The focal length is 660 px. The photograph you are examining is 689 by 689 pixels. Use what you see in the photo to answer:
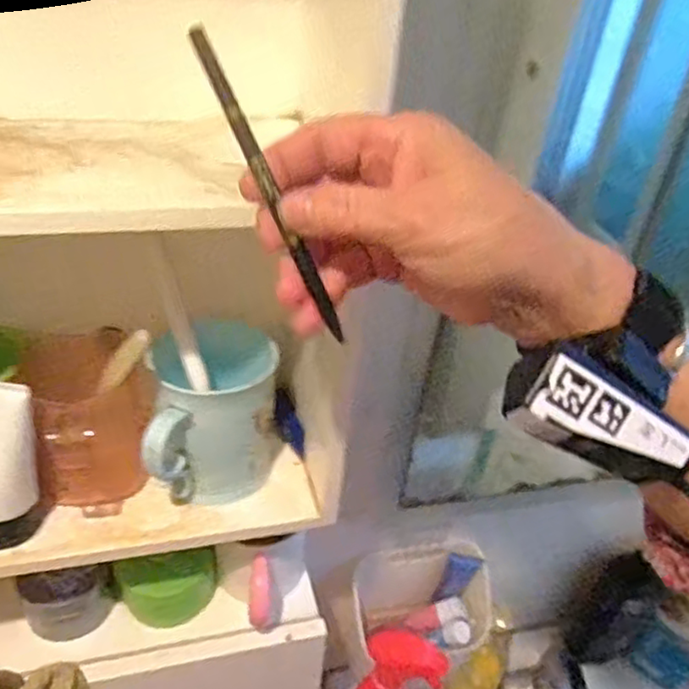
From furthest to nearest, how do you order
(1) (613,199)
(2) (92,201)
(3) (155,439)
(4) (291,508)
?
(1) (613,199) → (4) (291,508) → (3) (155,439) → (2) (92,201)

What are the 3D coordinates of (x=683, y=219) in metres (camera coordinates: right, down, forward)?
(0.655, -0.241, 1.268)

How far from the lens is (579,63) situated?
57.02 inches

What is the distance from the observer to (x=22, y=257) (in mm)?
459

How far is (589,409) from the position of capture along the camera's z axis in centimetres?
23.9

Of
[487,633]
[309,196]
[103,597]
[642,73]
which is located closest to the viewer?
[309,196]

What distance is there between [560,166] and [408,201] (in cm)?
146.1

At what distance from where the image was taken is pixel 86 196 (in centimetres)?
31.2

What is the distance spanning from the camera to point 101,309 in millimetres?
489

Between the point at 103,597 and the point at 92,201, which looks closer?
the point at 92,201

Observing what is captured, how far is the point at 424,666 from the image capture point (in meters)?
0.686

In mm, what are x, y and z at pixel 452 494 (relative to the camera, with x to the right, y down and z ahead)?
(118, 164, 715)

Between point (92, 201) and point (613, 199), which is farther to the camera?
point (613, 199)

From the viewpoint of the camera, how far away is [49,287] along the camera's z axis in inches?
18.50

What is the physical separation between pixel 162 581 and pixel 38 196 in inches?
13.88

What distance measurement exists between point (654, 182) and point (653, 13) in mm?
313

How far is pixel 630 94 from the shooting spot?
1.343 m

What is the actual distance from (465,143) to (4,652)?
53.1 centimetres

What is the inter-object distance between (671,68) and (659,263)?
1.196 feet

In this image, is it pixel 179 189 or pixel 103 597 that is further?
pixel 103 597

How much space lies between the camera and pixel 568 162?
154.3 cm

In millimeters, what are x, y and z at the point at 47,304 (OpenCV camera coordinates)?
(-214, -29, 473)

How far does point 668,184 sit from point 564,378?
1232 mm
